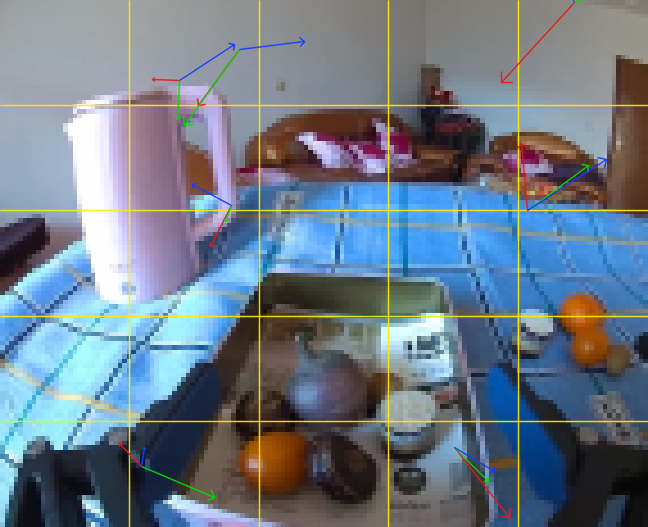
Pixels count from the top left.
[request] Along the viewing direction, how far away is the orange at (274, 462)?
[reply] 138 millimeters
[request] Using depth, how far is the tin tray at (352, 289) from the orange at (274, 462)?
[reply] 161 millimeters
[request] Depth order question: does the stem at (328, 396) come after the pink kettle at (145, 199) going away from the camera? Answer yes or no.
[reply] no
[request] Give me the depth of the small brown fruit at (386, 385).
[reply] 192 millimeters
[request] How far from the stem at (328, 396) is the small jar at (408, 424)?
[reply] 45 millimeters
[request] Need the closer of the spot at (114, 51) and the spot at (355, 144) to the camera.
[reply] the spot at (114, 51)
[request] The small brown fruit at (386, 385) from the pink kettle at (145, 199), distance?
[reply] 276 millimeters
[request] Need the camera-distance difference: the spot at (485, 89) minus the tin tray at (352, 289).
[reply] 3205 millimeters
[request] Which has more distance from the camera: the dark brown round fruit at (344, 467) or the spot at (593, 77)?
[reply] the spot at (593, 77)
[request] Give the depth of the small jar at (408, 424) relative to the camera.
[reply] 155 millimeters
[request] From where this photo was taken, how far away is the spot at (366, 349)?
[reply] 251 millimeters
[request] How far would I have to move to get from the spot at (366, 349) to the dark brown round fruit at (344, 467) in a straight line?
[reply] 121 millimeters
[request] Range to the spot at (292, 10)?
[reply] 2282 millimeters
